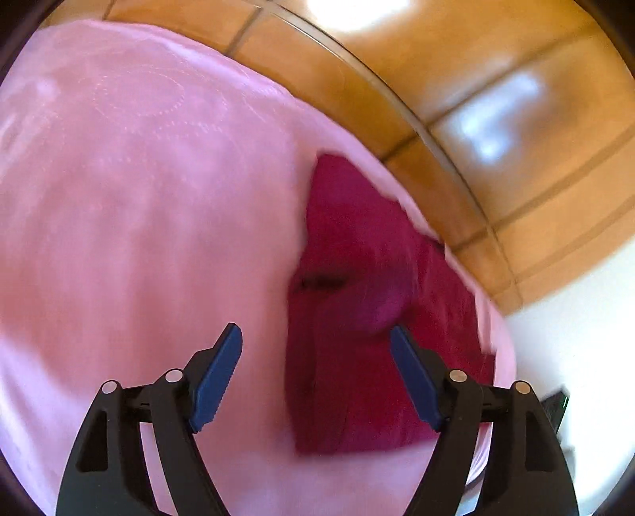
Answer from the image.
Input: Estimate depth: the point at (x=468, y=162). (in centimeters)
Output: 44.3
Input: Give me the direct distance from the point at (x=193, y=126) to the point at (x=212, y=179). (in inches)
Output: 2.7
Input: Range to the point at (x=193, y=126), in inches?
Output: 7.2
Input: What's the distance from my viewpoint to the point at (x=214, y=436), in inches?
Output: 3.8
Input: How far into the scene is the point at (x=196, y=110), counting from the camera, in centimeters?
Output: 19.3
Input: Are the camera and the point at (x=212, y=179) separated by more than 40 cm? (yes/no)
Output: No
